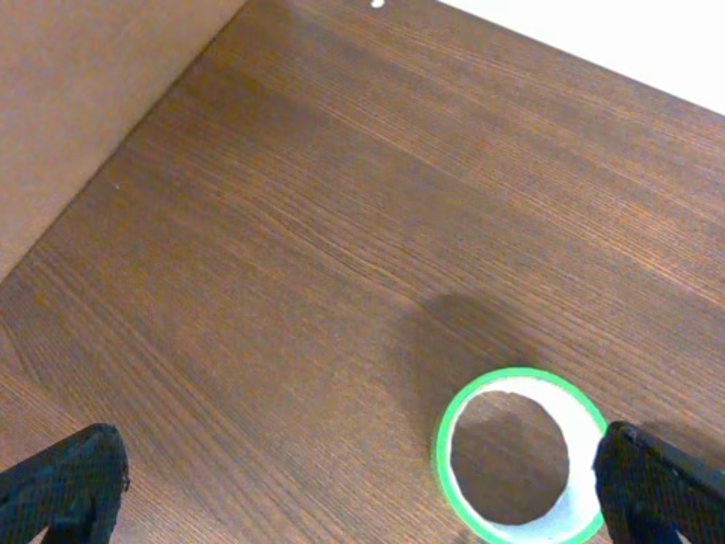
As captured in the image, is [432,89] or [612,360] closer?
[612,360]

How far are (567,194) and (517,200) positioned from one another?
1.44 inches

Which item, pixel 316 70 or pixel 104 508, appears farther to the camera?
pixel 316 70

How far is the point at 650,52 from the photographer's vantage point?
362mm

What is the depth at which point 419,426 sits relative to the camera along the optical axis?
0.305 meters

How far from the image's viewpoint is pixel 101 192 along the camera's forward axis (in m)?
0.383

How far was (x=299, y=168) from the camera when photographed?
378 mm

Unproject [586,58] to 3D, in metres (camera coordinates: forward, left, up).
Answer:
(0.396, -0.183, 0.174)

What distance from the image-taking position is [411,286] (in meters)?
0.338

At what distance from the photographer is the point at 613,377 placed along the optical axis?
12.13 inches

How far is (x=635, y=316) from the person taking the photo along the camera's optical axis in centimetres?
32.1

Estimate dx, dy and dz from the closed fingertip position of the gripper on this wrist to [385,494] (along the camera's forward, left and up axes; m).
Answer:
(0.197, -0.015, -0.100)

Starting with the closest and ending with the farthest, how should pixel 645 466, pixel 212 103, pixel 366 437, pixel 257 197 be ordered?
pixel 645 466
pixel 366 437
pixel 257 197
pixel 212 103

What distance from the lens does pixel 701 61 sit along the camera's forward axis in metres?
0.347

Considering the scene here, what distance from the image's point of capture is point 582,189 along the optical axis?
35.6 cm

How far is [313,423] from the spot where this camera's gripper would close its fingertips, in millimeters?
225

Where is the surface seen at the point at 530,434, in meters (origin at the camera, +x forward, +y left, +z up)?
(0.298, -0.103, -0.099)

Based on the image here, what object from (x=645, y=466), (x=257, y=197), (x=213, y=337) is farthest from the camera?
(x=257, y=197)

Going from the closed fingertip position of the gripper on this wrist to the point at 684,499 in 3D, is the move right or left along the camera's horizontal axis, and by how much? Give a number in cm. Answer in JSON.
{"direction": "right", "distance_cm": 4.7}

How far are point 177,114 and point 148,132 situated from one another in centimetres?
2.8

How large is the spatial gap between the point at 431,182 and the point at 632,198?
14.5 cm

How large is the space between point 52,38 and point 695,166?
0.453m

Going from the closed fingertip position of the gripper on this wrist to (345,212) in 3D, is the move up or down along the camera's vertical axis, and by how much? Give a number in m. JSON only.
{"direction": "up", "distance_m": 0.078}

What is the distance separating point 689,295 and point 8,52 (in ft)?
1.502

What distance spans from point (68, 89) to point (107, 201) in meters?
0.083

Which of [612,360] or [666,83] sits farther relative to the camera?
[666,83]

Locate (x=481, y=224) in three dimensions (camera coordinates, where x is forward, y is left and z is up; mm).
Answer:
(352, -85, 34)
